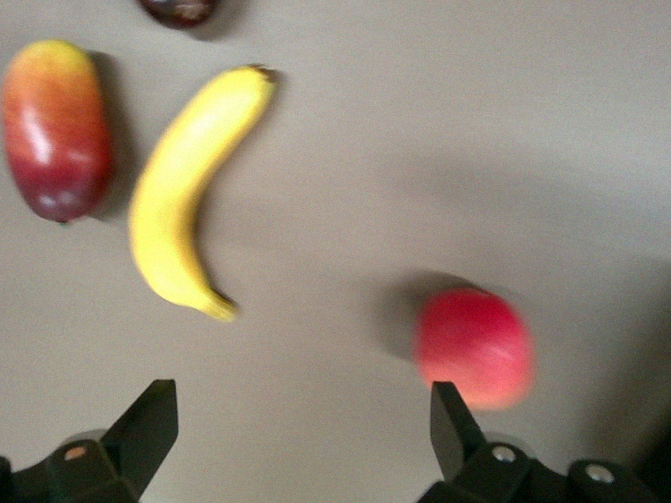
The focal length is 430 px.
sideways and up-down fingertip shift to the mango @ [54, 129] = 17 cm left / 12 cm up.
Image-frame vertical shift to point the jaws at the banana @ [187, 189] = Up.
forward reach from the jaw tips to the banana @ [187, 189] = 14 cm.
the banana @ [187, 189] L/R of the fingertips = Left.
